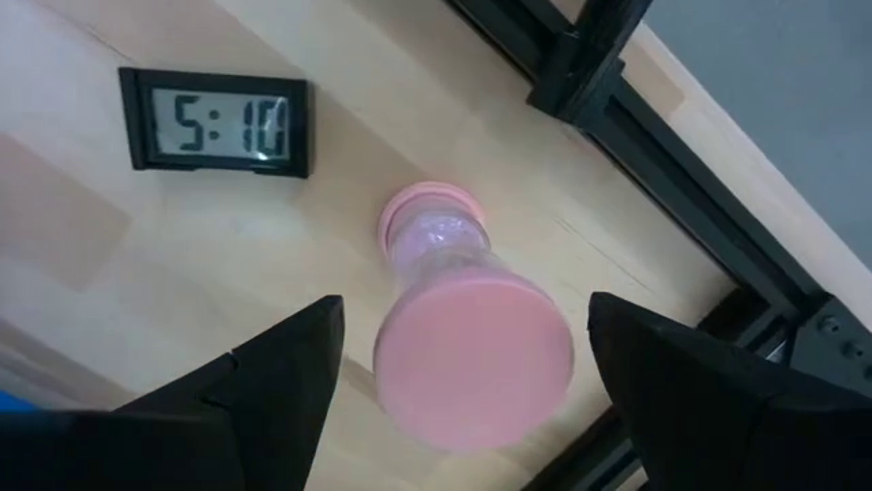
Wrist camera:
How far off is the small black digital clock at column 220, row 124 from the black frame rail at column 654, row 179?
1) 43 millimetres 2) 166 millimetres 3) 324 millimetres 4) 85 millimetres
Answer: 2
What's the distance to the small black digital clock from the camera position?
1) 158 millimetres 2) 613 millimetres 3) 311 millimetres
Answer: 1
Before the grasp: does the small black digital clock fit within a 20 millimetres grip aperture?
1) Yes 2) No
Answer: 2
